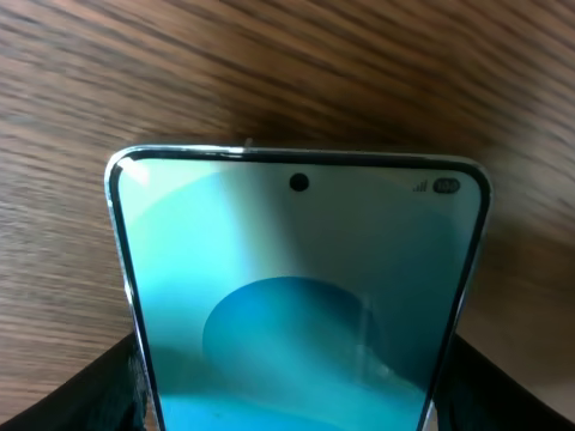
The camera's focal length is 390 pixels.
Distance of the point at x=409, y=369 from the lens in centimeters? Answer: 8.1 cm
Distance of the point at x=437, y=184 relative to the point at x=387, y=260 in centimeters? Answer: 1.6 cm
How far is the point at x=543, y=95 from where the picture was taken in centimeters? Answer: 8.4 cm
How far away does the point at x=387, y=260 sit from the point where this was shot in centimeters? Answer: 7.0 cm
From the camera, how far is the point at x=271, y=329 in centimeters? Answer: 7.6 cm
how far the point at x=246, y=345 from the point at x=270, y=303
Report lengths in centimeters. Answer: 1.2 cm
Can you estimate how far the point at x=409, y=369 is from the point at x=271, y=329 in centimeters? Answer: 3.1 cm
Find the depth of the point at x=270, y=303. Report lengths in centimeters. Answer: 7.4 cm
